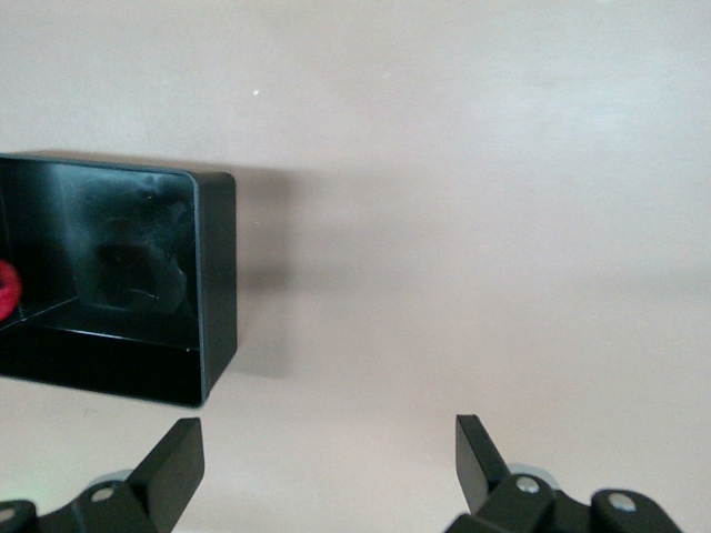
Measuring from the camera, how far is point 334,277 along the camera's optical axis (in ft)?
1.595

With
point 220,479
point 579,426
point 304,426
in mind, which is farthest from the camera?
point 220,479

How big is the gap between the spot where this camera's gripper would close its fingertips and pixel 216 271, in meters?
0.297

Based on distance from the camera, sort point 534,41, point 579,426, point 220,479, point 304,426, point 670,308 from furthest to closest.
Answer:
point 220,479
point 304,426
point 579,426
point 670,308
point 534,41

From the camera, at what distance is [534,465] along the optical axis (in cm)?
50.8

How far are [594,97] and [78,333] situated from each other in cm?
63.1

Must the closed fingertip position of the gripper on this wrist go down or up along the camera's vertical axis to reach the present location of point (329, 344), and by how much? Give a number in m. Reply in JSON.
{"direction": "down", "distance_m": 0.031}

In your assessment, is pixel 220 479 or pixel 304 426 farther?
pixel 220 479

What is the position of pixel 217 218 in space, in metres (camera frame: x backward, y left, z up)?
(-0.416, 0.137, 0.049)

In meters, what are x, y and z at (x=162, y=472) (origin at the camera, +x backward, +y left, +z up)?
(-0.119, 0.054, -0.057)

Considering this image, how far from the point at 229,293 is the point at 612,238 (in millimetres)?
406

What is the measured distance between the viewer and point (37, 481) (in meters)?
0.638

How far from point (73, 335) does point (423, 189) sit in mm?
456

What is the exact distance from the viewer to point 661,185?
1.340 feet

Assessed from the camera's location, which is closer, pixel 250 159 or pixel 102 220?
pixel 250 159

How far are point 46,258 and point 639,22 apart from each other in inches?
26.55

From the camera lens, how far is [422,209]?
450 millimetres

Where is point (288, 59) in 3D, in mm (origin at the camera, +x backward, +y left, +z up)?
(-430, 70, 210)

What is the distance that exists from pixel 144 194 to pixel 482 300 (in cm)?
39.2

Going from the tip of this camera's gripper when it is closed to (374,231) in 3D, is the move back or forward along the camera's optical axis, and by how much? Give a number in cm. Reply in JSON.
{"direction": "forward", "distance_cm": 30.1}

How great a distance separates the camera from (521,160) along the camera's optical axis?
0.422 m

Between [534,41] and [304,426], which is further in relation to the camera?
[304,426]

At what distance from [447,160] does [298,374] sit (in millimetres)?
305

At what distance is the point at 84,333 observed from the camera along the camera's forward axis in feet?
1.741

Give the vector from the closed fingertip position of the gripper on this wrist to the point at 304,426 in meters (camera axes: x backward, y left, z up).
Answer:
(-0.384, 0.057, -0.143)

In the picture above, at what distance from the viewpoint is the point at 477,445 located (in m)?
0.125

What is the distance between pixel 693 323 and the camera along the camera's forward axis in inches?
17.26
